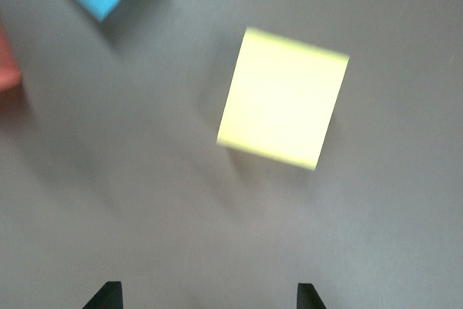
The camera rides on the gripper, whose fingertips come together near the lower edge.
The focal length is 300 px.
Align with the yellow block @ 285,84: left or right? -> My answer: right.
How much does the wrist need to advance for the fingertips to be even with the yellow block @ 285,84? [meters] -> Around 0.015 meters forward.
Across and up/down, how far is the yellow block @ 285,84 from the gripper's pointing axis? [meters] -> Go 0.043 meters right and 0.120 meters up.
